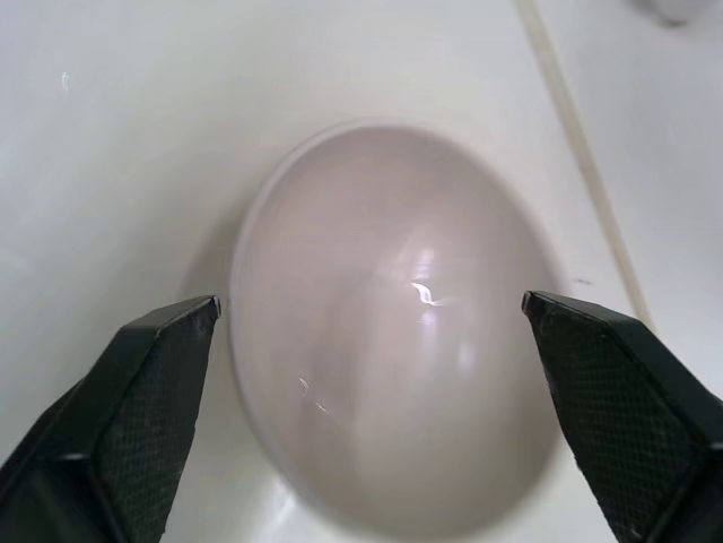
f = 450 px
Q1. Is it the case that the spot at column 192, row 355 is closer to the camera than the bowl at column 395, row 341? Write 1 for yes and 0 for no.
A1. 1

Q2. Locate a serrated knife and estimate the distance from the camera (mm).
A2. Serrated knife not visible.

